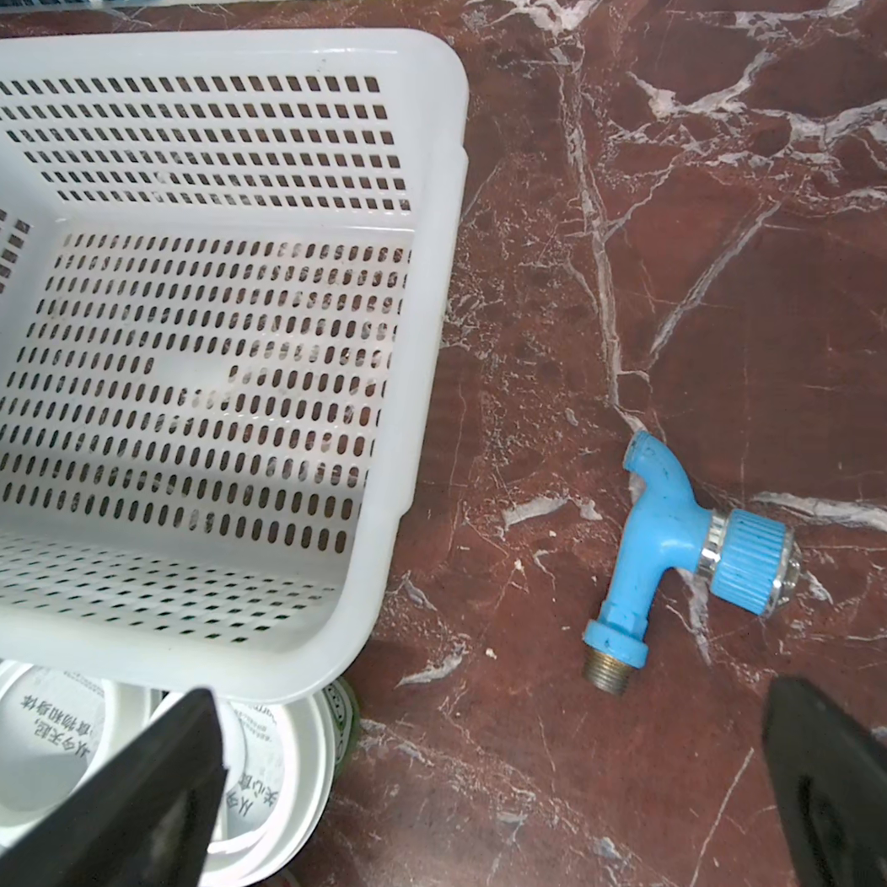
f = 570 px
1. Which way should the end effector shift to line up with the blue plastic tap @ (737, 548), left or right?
right
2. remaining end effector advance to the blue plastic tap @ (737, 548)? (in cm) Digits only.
12.3
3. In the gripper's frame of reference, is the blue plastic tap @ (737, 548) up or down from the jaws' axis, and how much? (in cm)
7.6 down
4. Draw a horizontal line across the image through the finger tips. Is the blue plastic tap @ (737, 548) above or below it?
above
